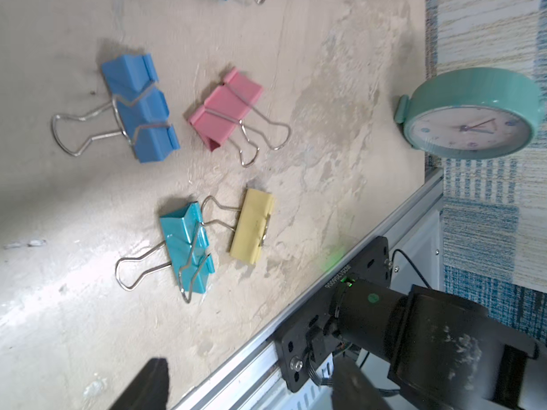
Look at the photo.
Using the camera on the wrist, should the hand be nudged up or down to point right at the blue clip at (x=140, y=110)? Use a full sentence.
Going by the hand-eye camera, the hand must shift toward the blue clip at (x=140, y=110) up.
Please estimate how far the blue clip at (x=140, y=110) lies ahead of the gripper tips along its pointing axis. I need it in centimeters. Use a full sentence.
The forward distance from the fingertips along the approach axis to the blue clip at (x=140, y=110) is 9.4 cm.
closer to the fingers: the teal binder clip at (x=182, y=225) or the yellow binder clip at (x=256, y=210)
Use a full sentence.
Looking at the teal binder clip at (x=182, y=225) and the yellow binder clip at (x=256, y=210), the one closer to the robot's fingers is the teal binder clip.
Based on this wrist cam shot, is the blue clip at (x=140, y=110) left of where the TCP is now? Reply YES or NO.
YES
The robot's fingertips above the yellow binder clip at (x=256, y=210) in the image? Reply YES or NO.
NO.
